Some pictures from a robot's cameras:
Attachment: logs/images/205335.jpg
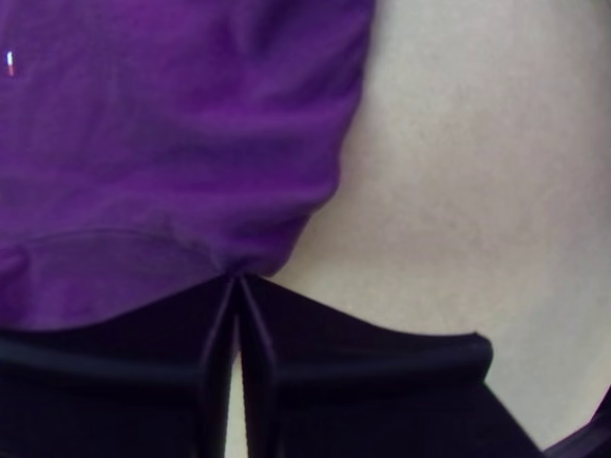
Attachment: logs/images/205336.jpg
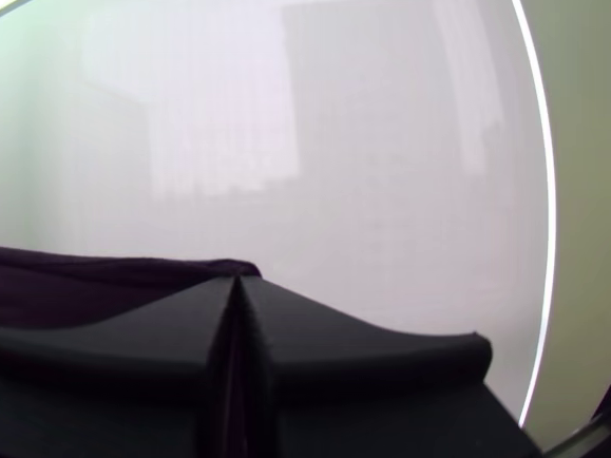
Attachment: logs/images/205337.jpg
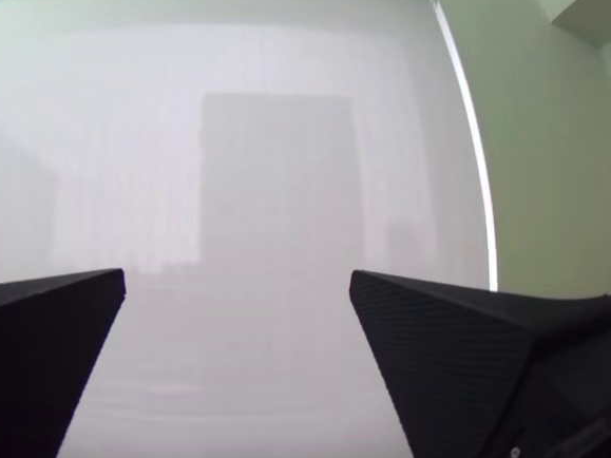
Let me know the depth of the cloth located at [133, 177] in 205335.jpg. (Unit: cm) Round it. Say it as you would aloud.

Twelve centimetres.

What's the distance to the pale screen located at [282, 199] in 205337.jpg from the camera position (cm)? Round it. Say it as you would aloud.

Sixty-four centimetres.

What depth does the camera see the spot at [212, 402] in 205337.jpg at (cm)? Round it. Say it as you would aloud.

Fifty-seven centimetres.

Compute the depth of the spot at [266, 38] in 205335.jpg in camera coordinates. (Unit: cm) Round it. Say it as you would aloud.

Ten centimetres.

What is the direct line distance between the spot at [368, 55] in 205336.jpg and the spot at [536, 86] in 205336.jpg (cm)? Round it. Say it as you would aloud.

Forty-four centimetres.

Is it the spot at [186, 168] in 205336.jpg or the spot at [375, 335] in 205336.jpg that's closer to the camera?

The spot at [375, 335] in 205336.jpg.

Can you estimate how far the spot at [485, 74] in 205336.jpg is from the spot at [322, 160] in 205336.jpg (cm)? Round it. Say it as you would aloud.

Forty-four centimetres.

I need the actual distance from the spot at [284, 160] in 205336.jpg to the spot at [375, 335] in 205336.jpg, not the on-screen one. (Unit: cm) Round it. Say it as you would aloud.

Seventy-one centimetres.

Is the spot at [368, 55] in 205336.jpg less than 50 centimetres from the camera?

No.

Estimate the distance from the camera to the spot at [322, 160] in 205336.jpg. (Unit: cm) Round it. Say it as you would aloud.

Seventy-five centimetres.

